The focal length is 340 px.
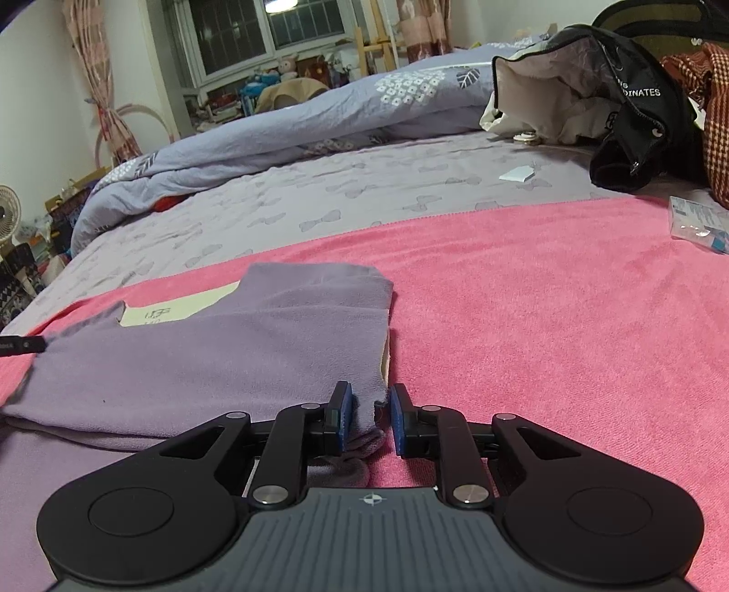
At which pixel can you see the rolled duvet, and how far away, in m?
(273,131), 0.727 m

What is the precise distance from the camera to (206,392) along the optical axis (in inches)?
5.80

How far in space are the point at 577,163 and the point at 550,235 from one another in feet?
1.00

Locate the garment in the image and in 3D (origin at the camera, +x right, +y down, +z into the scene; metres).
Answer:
(218,355), at (-0.083, 0.022, 0.171)

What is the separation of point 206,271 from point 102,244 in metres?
0.61

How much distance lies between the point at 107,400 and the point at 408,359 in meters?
0.18

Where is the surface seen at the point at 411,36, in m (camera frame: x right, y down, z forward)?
(0.227, -1.611, 1.478)

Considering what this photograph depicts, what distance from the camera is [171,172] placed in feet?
2.45

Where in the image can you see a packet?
(700,226)

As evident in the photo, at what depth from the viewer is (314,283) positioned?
0.24 m

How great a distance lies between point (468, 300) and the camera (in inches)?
8.74

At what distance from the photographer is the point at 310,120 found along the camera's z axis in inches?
28.30

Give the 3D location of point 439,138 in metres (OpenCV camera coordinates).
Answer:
(0.163, -0.426, 0.734)

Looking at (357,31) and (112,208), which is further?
(357,31)

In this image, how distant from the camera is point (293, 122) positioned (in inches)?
28.39

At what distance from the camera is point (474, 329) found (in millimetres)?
197

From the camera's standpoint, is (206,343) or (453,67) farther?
(453,67)

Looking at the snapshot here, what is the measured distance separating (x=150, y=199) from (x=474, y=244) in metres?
0.86

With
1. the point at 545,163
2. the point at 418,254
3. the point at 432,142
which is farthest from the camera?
the point at 432,142

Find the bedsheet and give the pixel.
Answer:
(364, 191)

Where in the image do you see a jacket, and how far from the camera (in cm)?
(592, 91), 44.7 cm

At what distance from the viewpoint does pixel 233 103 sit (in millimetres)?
2220

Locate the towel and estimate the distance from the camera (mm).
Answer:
[546,318], 190 mm
